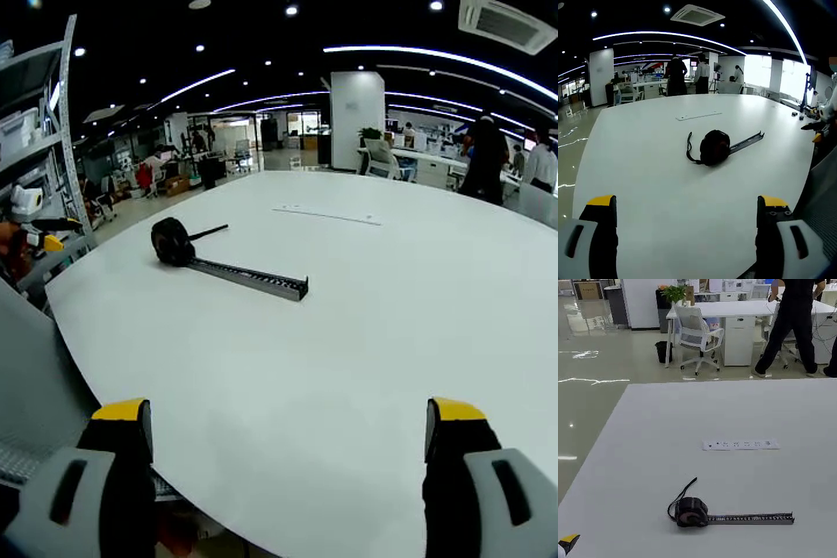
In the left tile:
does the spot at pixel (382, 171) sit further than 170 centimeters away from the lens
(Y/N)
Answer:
Y
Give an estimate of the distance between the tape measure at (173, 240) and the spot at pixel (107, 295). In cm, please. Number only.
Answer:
17.1
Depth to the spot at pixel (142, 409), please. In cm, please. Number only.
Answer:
8.9
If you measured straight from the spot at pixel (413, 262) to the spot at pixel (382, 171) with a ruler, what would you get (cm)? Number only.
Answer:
272.4
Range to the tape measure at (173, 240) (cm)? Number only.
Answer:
41.6
